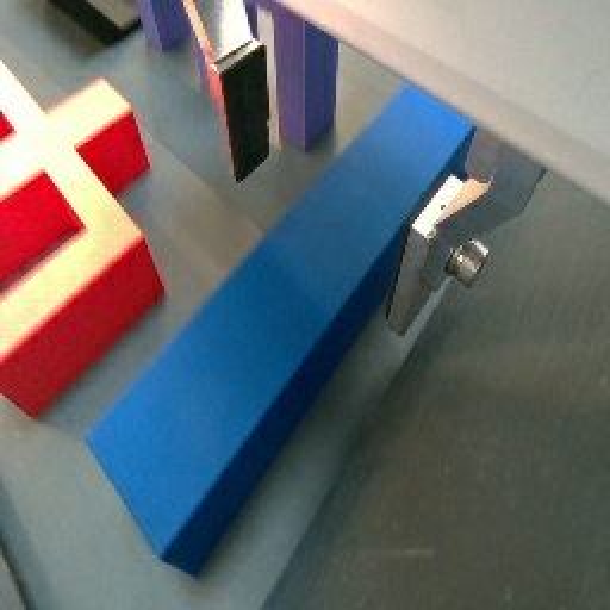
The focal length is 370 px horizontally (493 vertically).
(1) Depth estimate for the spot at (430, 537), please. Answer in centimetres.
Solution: ~9.1 centimetres.
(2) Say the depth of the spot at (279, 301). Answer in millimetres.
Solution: ~128 millimetres.
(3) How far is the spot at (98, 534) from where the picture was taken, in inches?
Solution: ~5.2 inches.
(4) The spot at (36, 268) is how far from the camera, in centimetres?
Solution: ~18.6 centimetres.
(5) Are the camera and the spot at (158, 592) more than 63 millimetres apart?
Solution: Yep.
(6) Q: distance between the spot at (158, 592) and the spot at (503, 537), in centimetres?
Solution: ~10.7 centimetres.
